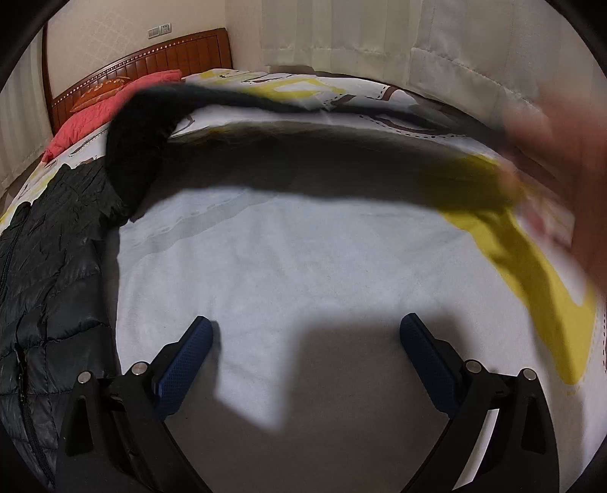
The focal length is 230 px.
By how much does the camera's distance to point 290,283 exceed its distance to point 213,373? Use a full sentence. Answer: The range offset of point 290,283 beyond point 213,373 is 0.030 metres.
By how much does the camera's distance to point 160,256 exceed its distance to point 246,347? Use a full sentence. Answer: The range offset of point 160,256 beyond point 246,347 is 0.033 metres.
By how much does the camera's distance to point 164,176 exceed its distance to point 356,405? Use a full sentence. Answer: The range offset of point 164,176 beyond point 356,405 is 0.114 metres.
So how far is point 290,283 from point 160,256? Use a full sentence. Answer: Point 290,283 and point 160,256 sit about 0.088 metres from each other.
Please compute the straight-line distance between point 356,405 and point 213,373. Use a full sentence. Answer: The actual distance between point 356,405 and point 213,373 is close to 0.063 metres.
